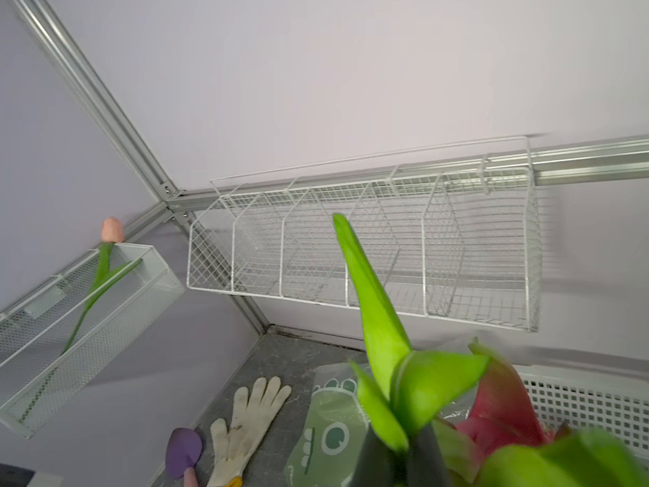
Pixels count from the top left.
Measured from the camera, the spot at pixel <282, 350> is 909 millimeters away.
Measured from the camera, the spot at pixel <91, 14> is 643 millimeters away.
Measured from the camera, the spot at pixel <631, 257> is 372 millimeters away.
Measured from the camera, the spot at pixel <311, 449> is 559 millimeters away.
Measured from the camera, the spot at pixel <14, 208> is 689 millimeters away.
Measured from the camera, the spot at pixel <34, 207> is 707 millimeters away.
